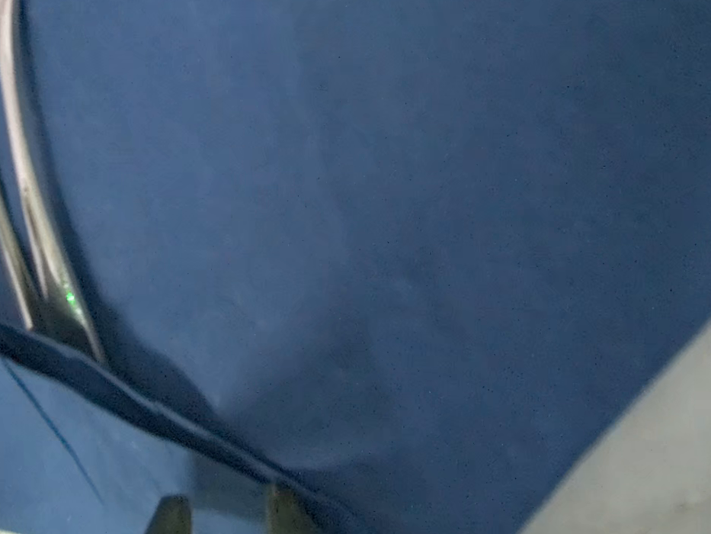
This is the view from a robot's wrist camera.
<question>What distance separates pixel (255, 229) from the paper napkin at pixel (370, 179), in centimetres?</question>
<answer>Roughly 2.0 centimetres</answer>
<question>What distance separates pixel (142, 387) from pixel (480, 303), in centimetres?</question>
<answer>Roughly 6.6 centimetres</answer>
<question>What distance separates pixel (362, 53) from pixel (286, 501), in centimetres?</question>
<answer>Roughly 6.9 centimetres</answer>
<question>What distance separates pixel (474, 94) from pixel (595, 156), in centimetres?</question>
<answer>Roughly 1.6 centimetres</answer>
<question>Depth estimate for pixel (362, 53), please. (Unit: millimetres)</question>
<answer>Roughly 74 millimetres</answer>
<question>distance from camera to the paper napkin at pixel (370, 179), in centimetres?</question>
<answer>Roughly 7.8 centimetres</answer>
